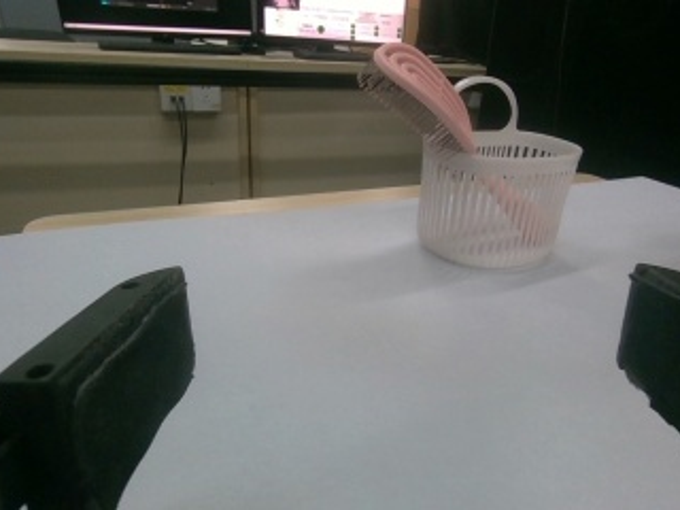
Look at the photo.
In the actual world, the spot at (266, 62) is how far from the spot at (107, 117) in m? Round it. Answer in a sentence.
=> From the spot at (266, 62) to the spot at (107, 117) it is 0.5 m.
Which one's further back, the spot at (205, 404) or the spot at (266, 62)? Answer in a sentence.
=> Between the spot at (266, 62) and the spot at (205, 404), the one that lies farther from the camera is the spot at (266, 62).
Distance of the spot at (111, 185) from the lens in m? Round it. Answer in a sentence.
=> Relative to the camera, the spot at (111, 185) sits at a depth of 1.4 m.
